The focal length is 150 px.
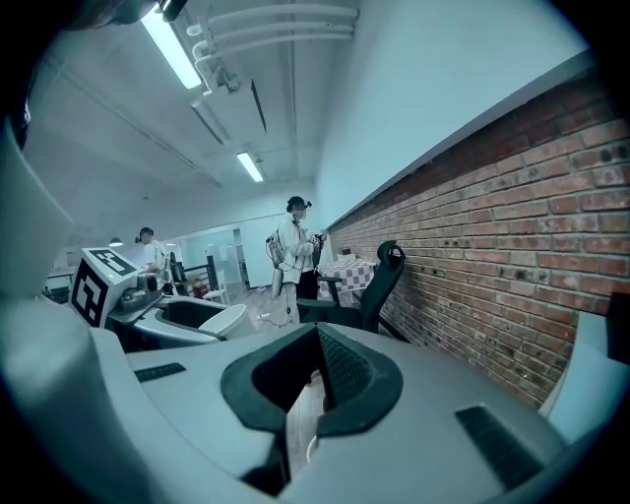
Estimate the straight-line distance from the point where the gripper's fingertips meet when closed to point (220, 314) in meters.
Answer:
0.139

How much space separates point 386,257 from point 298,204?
1.207 meters

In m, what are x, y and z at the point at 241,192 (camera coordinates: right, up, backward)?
(-2.309, 1.773, -4.094)

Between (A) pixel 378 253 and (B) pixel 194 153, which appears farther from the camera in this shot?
(B) pixel 194 153

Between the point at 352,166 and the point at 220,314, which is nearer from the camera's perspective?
the point at 220,314

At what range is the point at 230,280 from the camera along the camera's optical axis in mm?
4349

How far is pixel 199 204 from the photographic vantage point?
396.7 centimetres

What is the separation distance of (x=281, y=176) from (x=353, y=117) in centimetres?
344.7

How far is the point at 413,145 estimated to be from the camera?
59.6cm

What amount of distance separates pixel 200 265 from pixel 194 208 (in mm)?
1891

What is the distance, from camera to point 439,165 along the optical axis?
59.9cm

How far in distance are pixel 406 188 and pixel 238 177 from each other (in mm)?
4422

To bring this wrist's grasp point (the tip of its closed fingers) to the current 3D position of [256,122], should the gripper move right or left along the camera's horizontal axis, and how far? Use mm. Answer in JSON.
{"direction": "left", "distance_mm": 806}

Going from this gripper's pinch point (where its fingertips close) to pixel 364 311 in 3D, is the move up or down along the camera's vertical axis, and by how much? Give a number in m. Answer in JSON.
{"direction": "down", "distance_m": 0.380}

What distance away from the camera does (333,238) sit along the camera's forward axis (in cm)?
372.8

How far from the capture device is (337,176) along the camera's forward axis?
2.017 metres

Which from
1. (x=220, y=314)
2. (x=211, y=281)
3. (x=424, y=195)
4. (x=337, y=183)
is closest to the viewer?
(x=220, y=314)

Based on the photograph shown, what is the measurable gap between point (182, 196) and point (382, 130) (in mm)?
5945

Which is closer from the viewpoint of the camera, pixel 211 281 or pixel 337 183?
pixel 337 183

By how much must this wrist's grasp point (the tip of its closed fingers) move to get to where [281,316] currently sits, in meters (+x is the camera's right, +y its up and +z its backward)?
(-0.592, -1.048, -2.205)

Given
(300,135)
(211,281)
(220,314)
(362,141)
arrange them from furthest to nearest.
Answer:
(211,281)
(300,135)
(362,141)
(220,314)

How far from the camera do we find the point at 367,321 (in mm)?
875

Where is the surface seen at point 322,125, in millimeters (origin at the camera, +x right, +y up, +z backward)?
(89, 2110, -2074)

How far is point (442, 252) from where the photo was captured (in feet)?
2.331

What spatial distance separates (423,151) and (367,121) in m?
0.656

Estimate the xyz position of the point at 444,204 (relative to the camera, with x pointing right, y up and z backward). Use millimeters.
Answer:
(686, 249, -637)

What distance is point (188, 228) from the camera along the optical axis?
13.060ft
